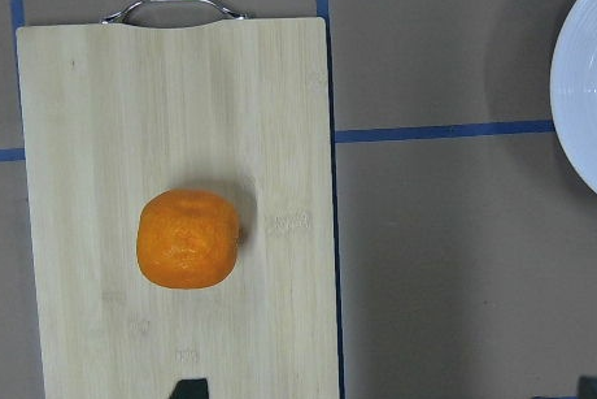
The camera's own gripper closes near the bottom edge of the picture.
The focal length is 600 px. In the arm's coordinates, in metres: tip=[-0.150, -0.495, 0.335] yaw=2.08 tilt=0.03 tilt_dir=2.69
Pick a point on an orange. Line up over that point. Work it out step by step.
Orange: at (188, 228)
Spot straight below the gripper: (347, 210)
Error right in the image ≈ -0.116 m
Error up in the image ≈ -0.002 m
Image right, in the arm's axes = (cos(yaw), sin(yaw)) = (cos(2.08), sin(2.08)) = (-0.487, 0.873)
Image up, in the arm's axes = (-sin(yaw), cos(yaw)) = (-0.873, -0.487)
Move = error right × image right + error up × image up = -0.116 × (-0.487, 0.873) + (-0.002) × (-0.873, -0.487) = (0.058, -0.100) m
Goal = tip + move = (-0.150, -0.495) + (0.058, -0.100) = (-0.092, -0.595) m
Distance to move = √(0.058² + (-0.100)²) = 0.116 m
Already lined up (within 0.02 m)? 0.116 ≥ 0.02, so no
